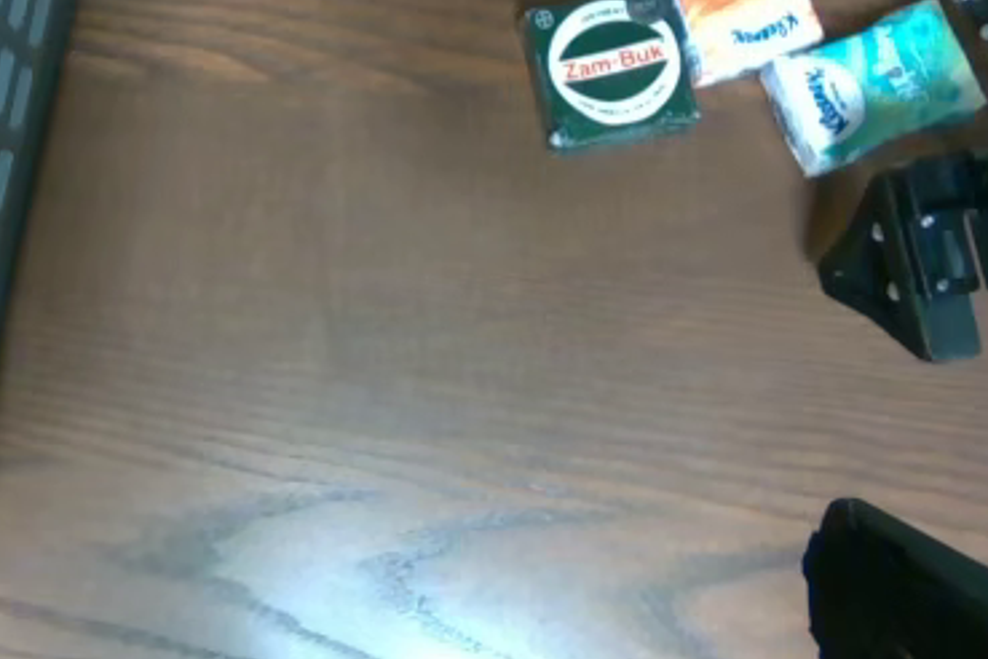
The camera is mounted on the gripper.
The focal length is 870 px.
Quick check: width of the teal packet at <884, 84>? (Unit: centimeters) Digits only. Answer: 4.4
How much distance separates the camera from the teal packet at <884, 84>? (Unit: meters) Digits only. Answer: 0.354
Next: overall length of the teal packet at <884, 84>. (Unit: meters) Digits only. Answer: 0.077
